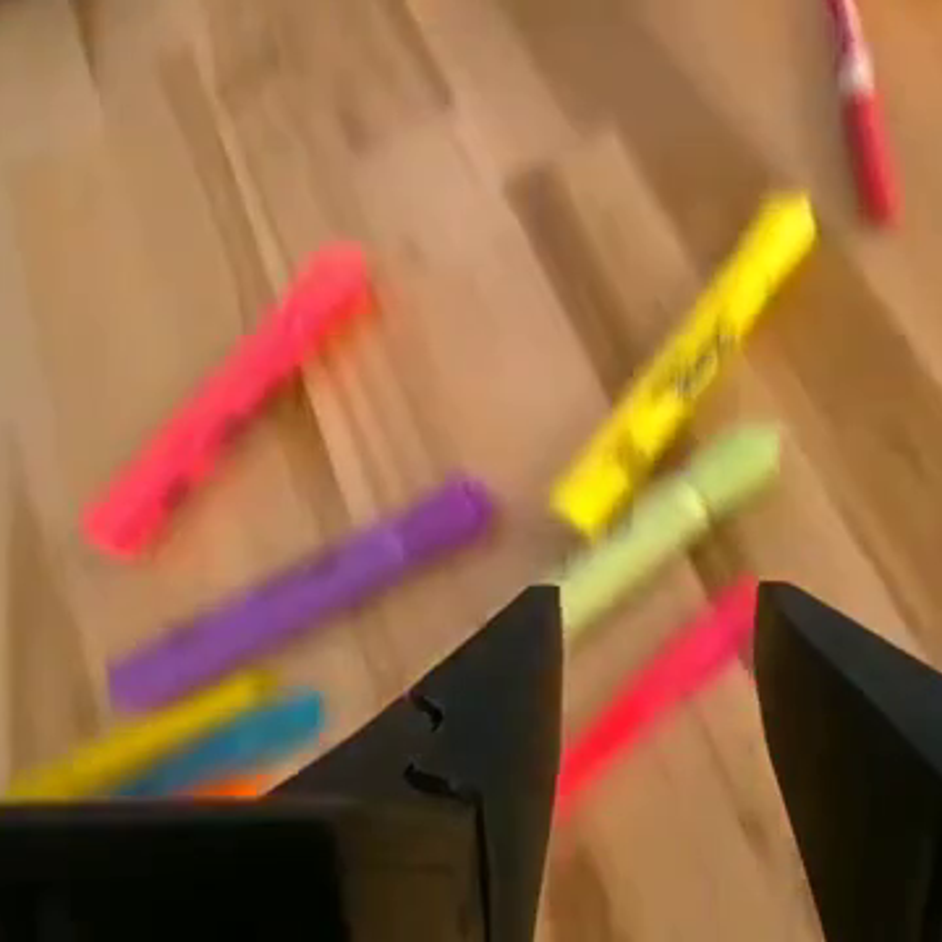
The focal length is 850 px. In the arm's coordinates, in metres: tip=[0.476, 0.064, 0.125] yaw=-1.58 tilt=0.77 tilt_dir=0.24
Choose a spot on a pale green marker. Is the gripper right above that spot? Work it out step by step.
Pale green marker: at (668, 503)
Spot straight below the gripper: (742, 715)
Offset right in the picture ≈ -0.014 m
Offset up in the picture ≈ 0.054 m
Picture right, in the arm's axes = (cos(yaw), sin(yaw)) = (cos(-1.58), sin(-1.58)) = (-0.009, -1.000)
Picture up, in the arm's axes = (-sin(yaw), cos(yaw)) = (1.000, -0.009)
Move = offset right * picture right + offset up * picture up = -0.014 * (-0.009, -1.000) + 0.054 * (1.000, -0.009) = (0.054, 0.014) m
New position = tip + move = (0.476, 0.064) + (0.054, 0.014) = (0.530, 0.078) m
Distance to move = sqrt(0.054^2 + 0.014^2) = 0.056 m
Lined up (within 0.02 m)? 0.056 >= 0.02, so no
